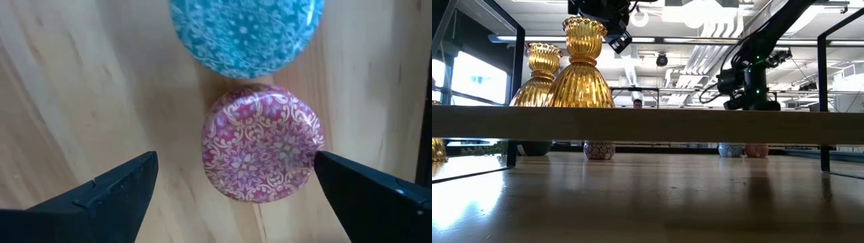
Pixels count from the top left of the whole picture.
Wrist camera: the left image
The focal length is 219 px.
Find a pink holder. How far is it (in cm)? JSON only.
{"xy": [262, 143], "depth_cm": 10.7}
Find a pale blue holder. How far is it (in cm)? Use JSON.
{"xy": [244, 30], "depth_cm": 8.5}
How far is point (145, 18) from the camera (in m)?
0.12
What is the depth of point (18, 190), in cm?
15.8
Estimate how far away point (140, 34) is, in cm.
12.4
